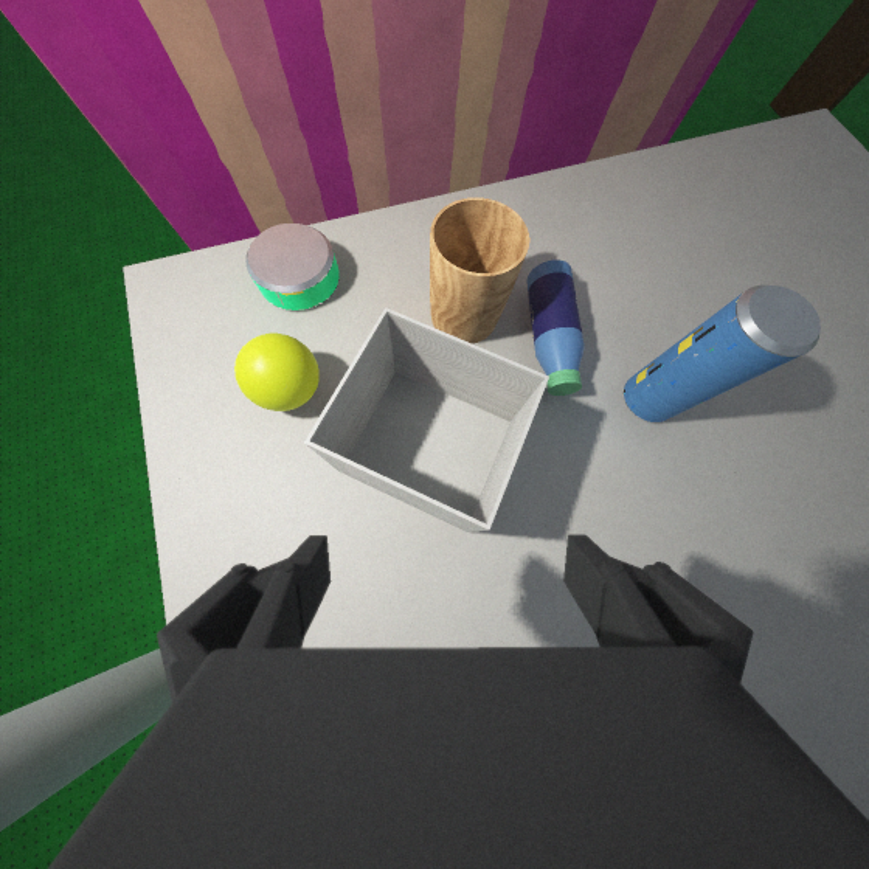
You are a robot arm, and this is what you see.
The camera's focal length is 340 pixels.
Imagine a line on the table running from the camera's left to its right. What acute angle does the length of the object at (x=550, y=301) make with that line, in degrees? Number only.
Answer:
89
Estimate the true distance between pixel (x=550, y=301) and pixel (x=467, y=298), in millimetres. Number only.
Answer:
93
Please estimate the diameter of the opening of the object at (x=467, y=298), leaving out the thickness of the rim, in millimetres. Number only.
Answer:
73
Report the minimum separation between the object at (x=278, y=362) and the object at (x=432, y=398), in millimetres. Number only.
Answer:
46
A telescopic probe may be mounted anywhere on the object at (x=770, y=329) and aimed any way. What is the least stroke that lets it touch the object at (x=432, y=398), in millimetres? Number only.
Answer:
114
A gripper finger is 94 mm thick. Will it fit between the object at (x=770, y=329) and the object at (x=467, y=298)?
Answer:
Yes
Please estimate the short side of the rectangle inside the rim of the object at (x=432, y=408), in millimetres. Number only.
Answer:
108
